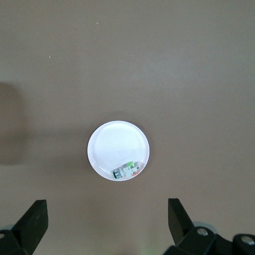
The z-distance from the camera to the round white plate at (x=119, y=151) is 63 cm.
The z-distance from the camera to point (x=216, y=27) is 58 cm.
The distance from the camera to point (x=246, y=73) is 60 cm.
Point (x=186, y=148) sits 63 cm from the camera.
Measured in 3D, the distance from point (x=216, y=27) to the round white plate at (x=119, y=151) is 45 cm.
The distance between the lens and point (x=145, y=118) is 62 cm.
